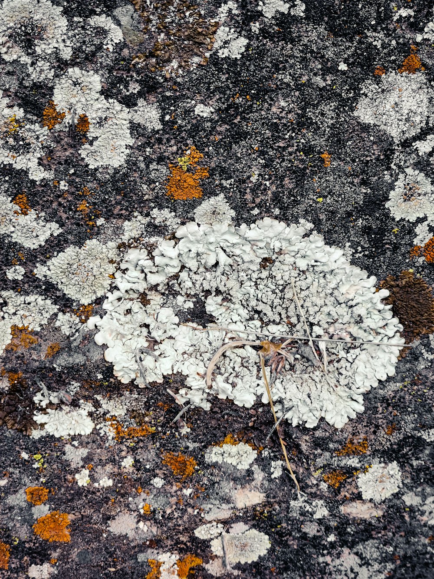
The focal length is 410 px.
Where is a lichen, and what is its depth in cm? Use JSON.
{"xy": [53, 527], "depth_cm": 16.9}
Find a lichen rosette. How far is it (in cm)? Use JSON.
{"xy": [252, 308], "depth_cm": 16.4}
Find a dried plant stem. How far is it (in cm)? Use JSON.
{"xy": [290, 337], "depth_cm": 16.4}
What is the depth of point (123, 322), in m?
0.165
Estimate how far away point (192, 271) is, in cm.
16.2
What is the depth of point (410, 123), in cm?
15.4
